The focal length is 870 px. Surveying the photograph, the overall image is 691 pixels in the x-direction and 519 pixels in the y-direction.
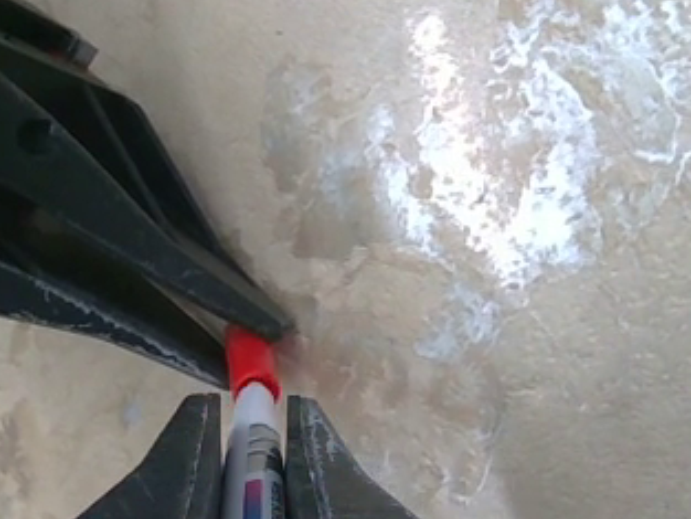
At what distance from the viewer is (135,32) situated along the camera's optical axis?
0.275 meters

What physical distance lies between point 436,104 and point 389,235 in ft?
0.111

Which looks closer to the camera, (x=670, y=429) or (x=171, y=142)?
(x=670, y=429)

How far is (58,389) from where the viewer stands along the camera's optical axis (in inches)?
10.58

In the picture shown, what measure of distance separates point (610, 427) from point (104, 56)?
0.631ft

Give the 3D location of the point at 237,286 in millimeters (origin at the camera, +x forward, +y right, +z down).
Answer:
(214, -27, 7)

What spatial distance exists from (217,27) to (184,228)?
0.068 m

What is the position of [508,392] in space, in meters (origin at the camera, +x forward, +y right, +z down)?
(0.198, 0.036, 0.030)

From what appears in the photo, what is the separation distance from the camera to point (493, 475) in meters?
0.197

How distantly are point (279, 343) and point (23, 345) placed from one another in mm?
103

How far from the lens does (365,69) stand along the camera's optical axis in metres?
0.231

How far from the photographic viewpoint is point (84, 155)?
18.5 cm

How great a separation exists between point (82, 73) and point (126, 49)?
0.061m

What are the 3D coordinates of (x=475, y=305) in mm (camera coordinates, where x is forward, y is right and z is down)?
(206, 30, 11)

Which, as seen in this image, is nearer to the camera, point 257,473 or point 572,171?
point 257,473

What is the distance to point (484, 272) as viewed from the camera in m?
0.206

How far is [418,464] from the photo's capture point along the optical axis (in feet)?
0.676

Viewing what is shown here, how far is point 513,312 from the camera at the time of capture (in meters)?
0.201

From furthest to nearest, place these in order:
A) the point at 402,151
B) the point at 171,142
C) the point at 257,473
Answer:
the point at 171,142 > the point at 402,151 > the point at 257,473

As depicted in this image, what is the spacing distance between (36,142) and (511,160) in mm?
107

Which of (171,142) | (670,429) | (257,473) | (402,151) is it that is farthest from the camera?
(171,142)

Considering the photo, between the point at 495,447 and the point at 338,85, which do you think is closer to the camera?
the point at 495,447

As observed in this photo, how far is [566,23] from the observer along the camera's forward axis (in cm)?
20.6
